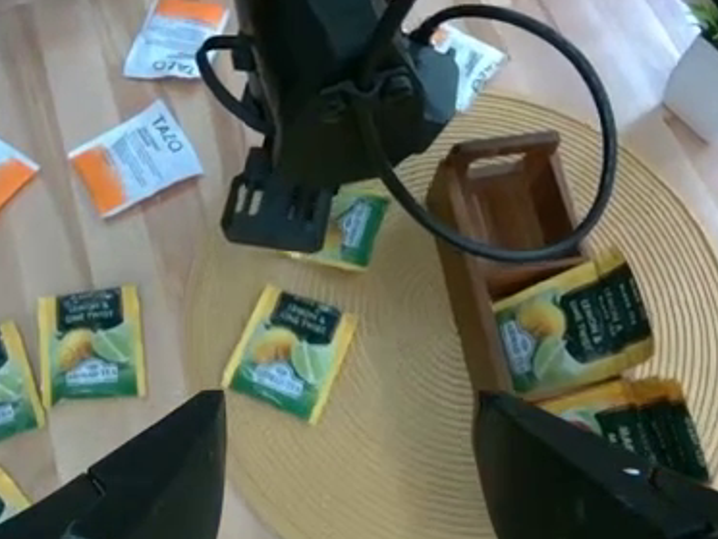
Question: how far r the fingers from the brown tray at pixel (x=520, y=203)
(Unit: cm) Round it. Reply in plain English.
Answer: Distance from the claw tips to the brown tray at pixel (x=520, y=203) is estimated at 34 centimeters.

